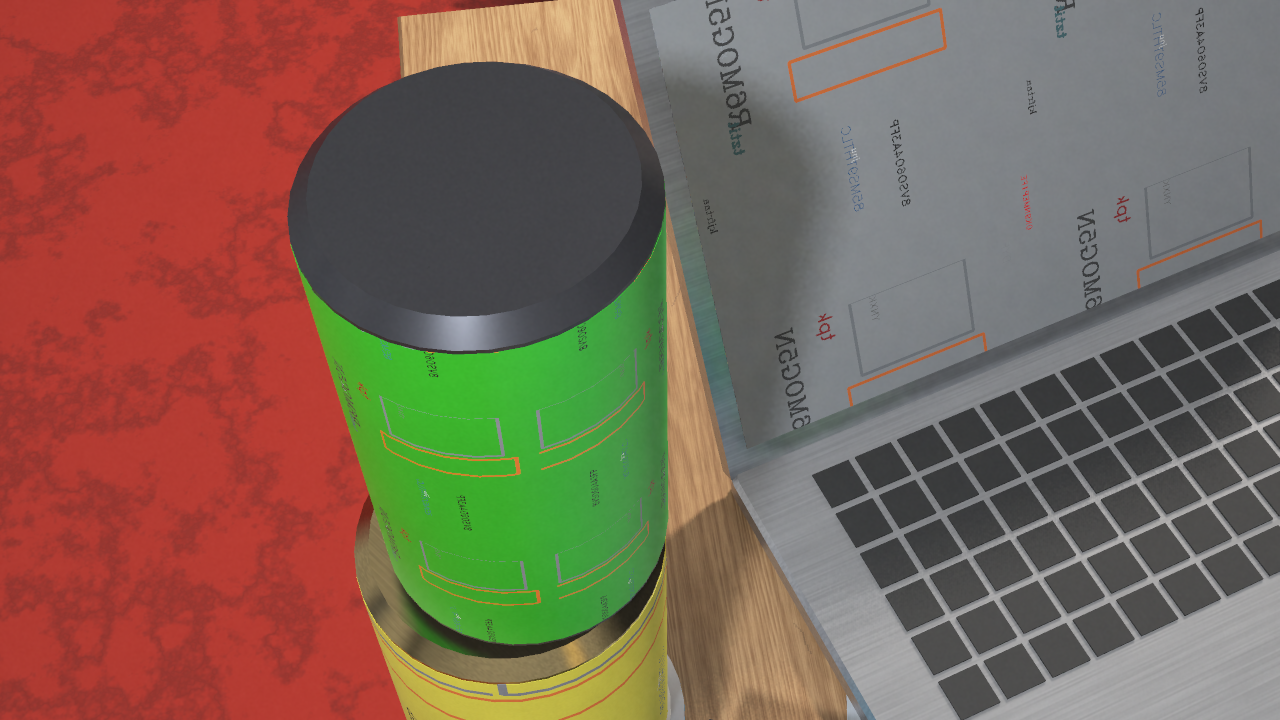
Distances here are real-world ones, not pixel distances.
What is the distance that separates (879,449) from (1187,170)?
17.1 cm

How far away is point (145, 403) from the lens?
1518 mm

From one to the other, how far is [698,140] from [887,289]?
10.5cm

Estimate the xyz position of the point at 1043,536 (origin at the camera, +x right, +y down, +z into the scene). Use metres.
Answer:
(0.153, 0.067, 0.602)

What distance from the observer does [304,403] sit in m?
1.514

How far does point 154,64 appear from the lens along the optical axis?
1777mm

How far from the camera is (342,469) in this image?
147.2 cm

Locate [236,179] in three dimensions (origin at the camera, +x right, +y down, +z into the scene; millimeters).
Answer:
(-426, -191, 1677)

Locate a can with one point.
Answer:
(497, 339)

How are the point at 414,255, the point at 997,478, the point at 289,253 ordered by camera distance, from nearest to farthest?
1. the point at 414,255
2. the point at 997,478
3. the point at 289,253

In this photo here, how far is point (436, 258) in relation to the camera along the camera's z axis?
10.43 inches

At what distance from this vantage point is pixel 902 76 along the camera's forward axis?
0.579m

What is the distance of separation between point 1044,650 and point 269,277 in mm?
1166

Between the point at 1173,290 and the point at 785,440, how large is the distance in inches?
7.18

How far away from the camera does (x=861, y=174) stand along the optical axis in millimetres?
588

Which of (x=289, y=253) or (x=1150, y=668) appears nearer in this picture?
(x=1150, y=668)

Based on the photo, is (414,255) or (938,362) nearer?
(414,255)

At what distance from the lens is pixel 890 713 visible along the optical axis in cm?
56.4
